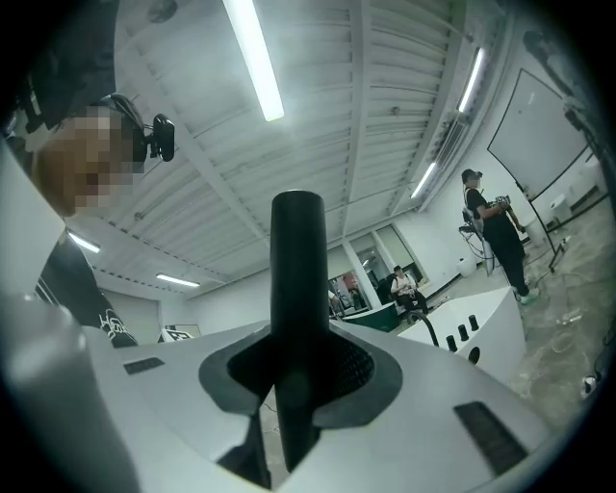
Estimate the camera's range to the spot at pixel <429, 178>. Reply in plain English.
From where the picture was taken, the spot at pixel <429, 178> is about 2937 millimetres away.
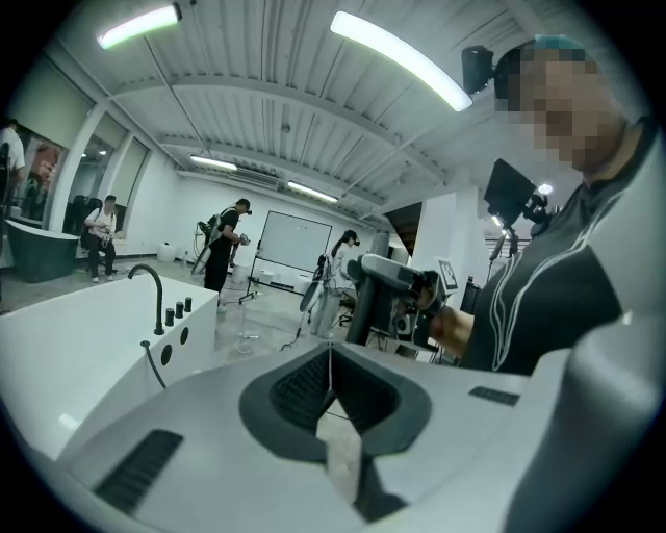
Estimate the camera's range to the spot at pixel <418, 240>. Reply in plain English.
From where the picture was taken, the spot at pixel <418, 240> is about 2469 millimetres away.
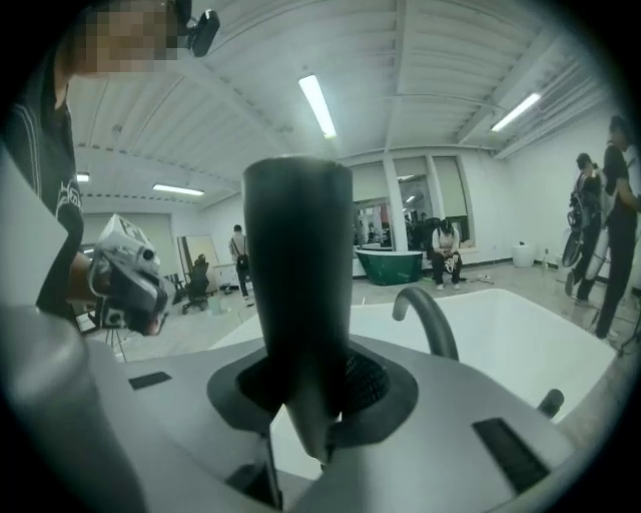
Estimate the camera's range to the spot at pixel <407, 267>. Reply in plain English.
From where the picture was taken, the spot at pixel <407, 267> is about 2291 millimetres away.
